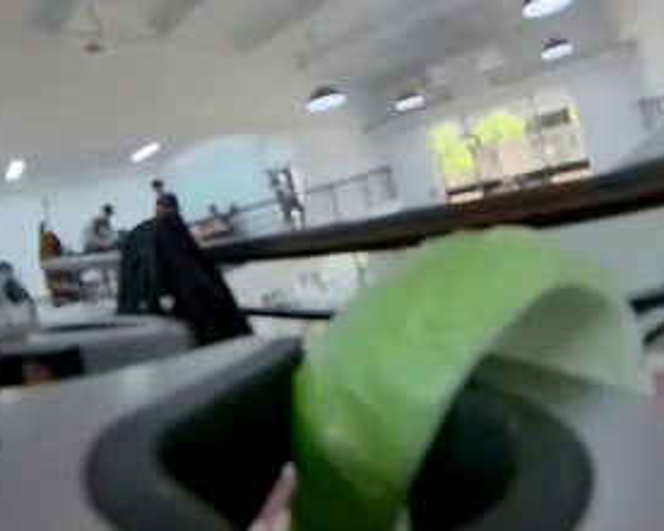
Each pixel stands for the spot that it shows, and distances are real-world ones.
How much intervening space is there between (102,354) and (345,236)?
0.66m

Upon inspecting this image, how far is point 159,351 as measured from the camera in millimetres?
185

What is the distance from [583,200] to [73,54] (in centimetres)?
544.1

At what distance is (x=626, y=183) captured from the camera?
0.45 m

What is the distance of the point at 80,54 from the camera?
11.801ft

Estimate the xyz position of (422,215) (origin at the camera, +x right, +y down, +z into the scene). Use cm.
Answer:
(17.3, -9.3, 67.9)

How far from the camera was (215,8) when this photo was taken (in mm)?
3789

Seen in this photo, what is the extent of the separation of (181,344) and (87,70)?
5330mm

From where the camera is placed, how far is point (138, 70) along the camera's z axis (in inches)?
164.70

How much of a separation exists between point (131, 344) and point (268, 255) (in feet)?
2.63

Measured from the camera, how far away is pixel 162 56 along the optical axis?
4.33m

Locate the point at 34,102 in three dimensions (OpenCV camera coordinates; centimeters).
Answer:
(-374.7, -179.4, 344.4)

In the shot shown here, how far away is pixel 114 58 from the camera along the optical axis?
390.4 cm

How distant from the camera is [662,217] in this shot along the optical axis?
4.721ft

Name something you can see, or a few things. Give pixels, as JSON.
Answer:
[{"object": "vegetable", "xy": [400, 385]}]
